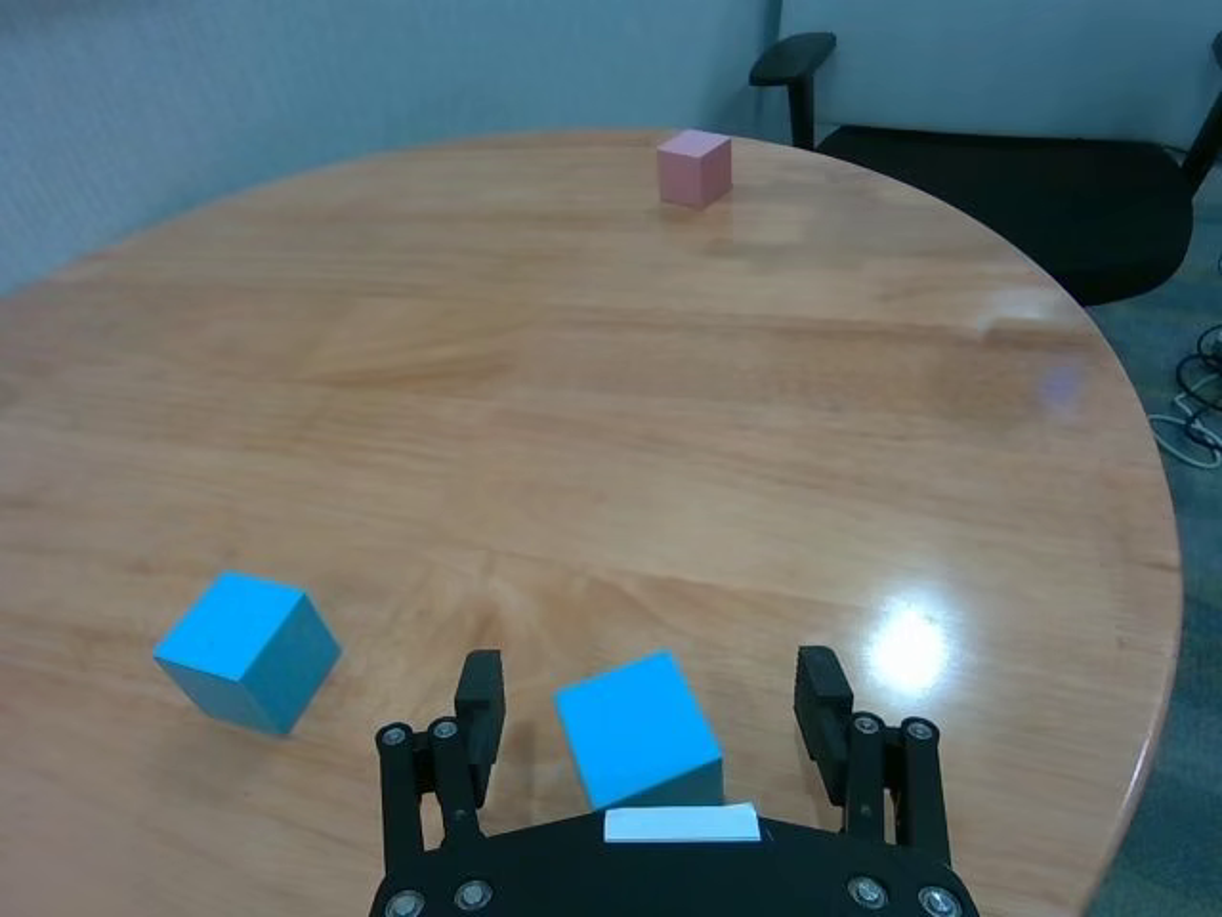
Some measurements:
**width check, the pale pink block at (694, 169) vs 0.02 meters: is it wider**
yes

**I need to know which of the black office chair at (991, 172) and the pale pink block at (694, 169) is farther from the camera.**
black office chair

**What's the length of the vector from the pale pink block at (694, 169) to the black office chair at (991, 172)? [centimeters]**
92.8

